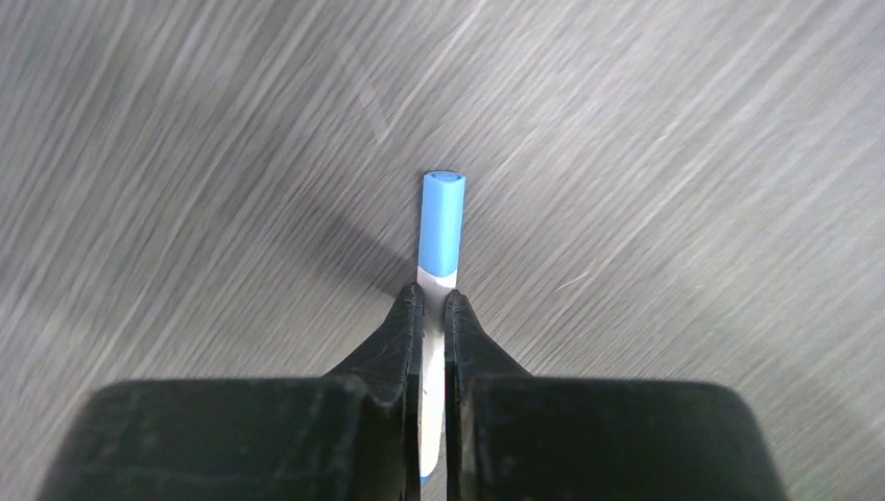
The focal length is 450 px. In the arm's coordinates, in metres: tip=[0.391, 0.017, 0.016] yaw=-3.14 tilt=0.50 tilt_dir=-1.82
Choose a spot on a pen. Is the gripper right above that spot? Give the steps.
Pen: pixel (441, 224)
Spot straight below the gripper: (433, 293)
Gap right in the image ≈ 0.002 m
Gap up in the image ≈ 0.028 m
Image right, in the arm's axes = (cos(yaw), sin(yaw)) = (cos(-3.14), sin(-3.14)) = (-1.000, -0.002)
Image up, in the arm's axes = (-sin(yaw), cos(yaw)) = (0.002, -1.000)
Move = gap right · image right + gap up · image up = 0.002 · (-1.000, -0.002) + 0.028 · (0.002, -1.000) = (-0.002, -0.028) m
Goal = tip + move = (0.391, 0.017) + (-0.002, -0.028) = (0.389, -0.011) m
Length of the move = √((-0.002)² + (-0.028)²) = 0.028 m
Lined up (within 0.02 m)? 0.028 ≥ 0.02, so no
